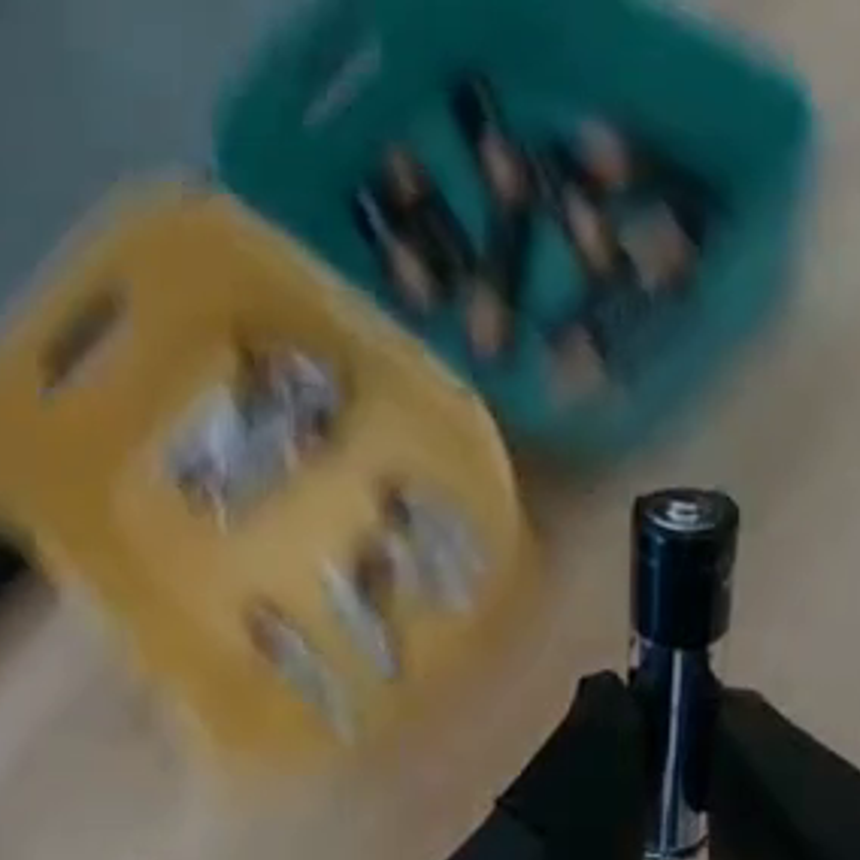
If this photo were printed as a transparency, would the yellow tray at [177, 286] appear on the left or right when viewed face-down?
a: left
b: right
b
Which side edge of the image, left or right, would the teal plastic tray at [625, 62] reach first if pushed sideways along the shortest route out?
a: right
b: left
a
